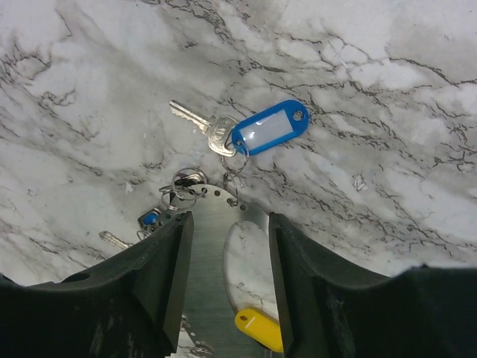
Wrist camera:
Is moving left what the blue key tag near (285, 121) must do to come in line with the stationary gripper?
yes
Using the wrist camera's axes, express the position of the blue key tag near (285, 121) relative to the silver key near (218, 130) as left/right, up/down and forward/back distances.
right by 4.1 cm, up by 0.3 cm, back by 1.3 cm
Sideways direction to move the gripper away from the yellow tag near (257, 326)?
left
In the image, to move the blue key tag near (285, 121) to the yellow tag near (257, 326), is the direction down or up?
down
